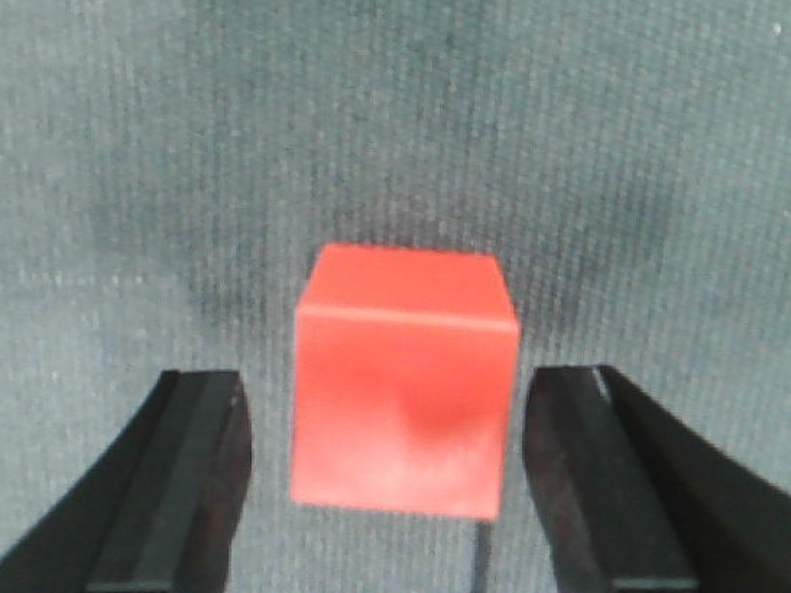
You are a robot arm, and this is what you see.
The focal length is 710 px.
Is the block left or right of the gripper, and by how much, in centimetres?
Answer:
0.4 cm to the right.
